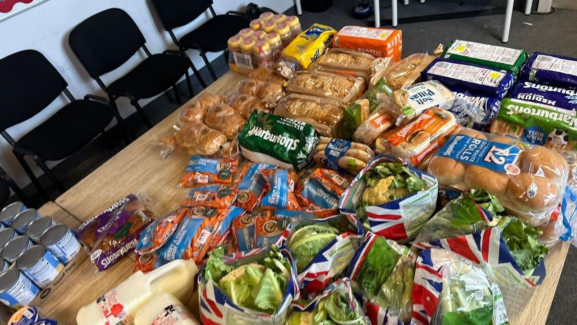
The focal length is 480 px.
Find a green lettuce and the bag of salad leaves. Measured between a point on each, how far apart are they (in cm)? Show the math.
Green lettuce: pixel (377, 266), depth ≈ 91.3 cm
Bag of salad leaves: pixel (488, 238), depth ≈ 86.1 cm
Offset across the image ≈ 20.1 cm
Depth offset = 91.3 - 86.1 = 5.2 cm
Straight-line distance = sqrt(offset across the image^2 + depth offset^2) = sqrt(20.1^2 + 5.2^2) = 20.8 cm
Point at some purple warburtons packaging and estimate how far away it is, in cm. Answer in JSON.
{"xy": [115, 230], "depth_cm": 120.5}
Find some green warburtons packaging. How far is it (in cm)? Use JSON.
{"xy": [486, 54], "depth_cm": 134.5}
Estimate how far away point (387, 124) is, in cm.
122.6
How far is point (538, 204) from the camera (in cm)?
93.8
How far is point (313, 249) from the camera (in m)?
0.96
